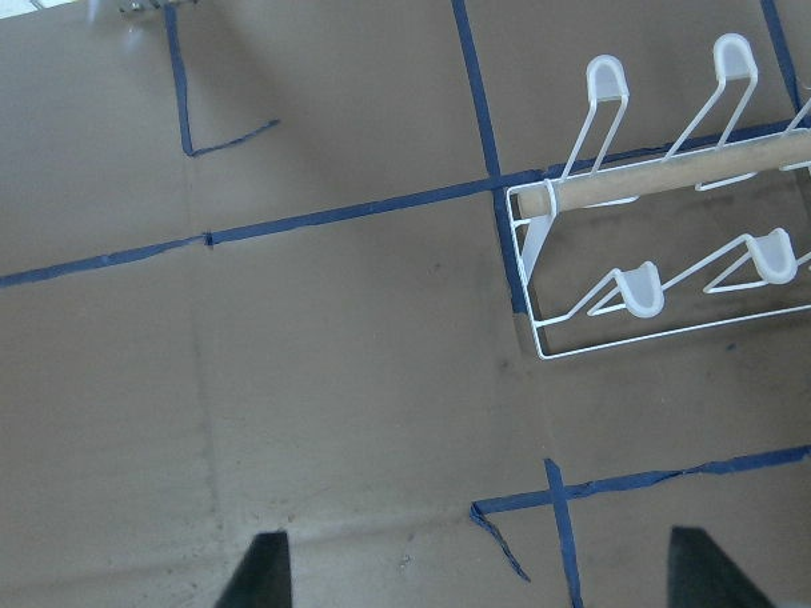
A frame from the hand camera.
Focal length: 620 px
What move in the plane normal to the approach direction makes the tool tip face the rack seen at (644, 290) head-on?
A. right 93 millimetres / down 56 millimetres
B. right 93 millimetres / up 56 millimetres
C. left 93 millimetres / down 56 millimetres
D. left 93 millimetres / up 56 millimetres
B
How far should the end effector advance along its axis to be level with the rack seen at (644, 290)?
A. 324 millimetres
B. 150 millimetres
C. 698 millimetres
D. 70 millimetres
B
